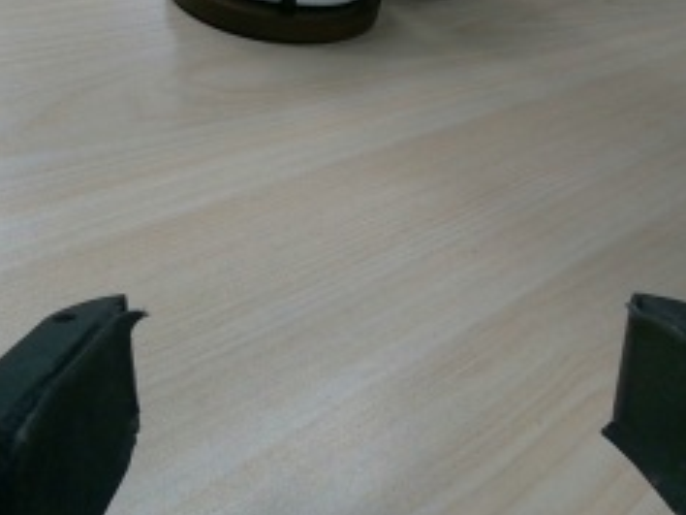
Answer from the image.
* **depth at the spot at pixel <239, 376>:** 0.157 metres
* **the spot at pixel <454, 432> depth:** 0.158 metres
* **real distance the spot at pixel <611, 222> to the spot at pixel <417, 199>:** 0.076 metres
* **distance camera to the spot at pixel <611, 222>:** 0.238 metres
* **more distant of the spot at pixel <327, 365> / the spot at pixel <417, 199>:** the spot at pixel <417, 199>
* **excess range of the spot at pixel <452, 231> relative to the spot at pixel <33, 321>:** 0.058 metres
